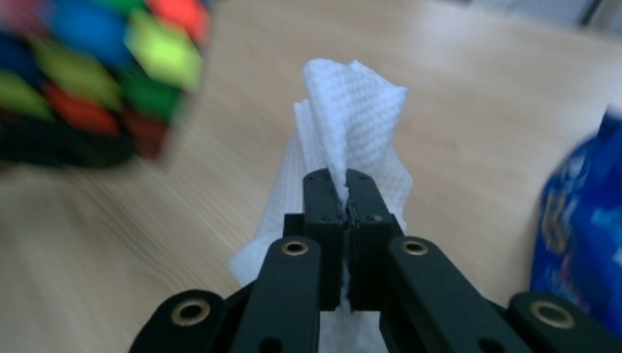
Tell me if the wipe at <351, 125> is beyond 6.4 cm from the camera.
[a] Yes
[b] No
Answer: a
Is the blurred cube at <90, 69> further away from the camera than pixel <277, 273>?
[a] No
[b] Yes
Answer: b
